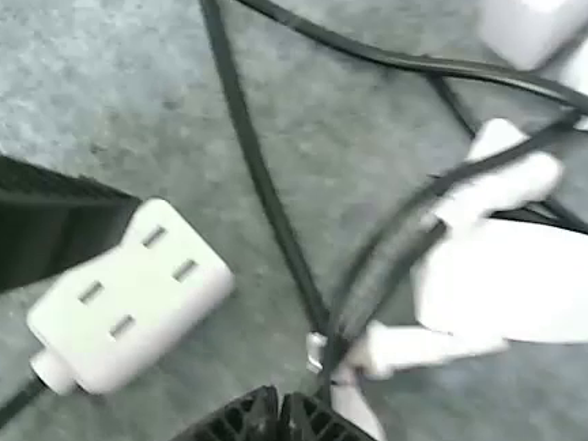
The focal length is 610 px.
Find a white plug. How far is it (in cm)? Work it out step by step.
Pixel: (123, 308)
Endpoints: (42, 377), (199, 236)
Apparent size = sqrt((199 - 42)^2 + (377 - 236)^2) = 211 px
Physical size: about 5.5 cm
Distance = focal length * physical size / apparent size = 610 * 5.5 / 211 = 15.9 cm
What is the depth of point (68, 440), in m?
0.178
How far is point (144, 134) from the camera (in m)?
0.188
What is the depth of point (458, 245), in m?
0.168
